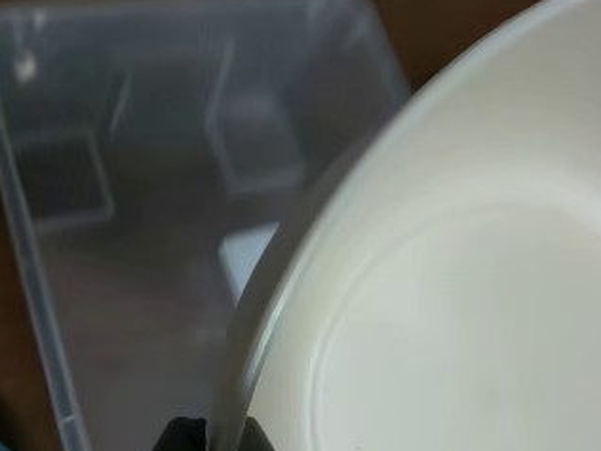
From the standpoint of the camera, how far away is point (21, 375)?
388 millimetres

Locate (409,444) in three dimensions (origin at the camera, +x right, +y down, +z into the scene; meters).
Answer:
(0.023, 0.048, 0.139)

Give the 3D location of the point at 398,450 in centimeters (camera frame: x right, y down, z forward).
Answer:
(2.0, 4.8, 13.8)

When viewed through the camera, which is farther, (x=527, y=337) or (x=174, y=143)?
(x=174, y=143)

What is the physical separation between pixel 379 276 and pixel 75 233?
0.356 meters

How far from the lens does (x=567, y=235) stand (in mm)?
154

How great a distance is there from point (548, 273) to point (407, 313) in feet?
0.126

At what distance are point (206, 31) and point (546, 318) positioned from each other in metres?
0.330

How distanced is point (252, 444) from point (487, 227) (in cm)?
8.4

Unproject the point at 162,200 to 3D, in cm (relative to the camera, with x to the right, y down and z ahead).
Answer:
(-11.0, -1.9, 47.8)

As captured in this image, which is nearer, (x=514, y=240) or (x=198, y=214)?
(x=514, y=240)

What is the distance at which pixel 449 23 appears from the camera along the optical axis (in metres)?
0.716

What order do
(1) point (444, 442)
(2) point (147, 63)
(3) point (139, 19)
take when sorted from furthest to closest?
(2) point (147, 63), (3) point (139, 19), (1) point (444, 442)

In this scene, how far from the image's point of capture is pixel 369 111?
44.5 centimetres

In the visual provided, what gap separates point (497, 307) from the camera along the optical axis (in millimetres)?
147

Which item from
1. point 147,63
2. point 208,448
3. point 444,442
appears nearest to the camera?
point 208,448

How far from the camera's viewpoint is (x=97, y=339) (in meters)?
0.418

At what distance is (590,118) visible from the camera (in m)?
0.140

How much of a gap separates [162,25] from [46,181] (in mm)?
148

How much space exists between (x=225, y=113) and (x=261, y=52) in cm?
7.2

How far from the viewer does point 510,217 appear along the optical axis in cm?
14.6

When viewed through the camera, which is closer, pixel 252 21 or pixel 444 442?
pixel 444 442

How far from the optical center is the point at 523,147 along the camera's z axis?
138 millimetres
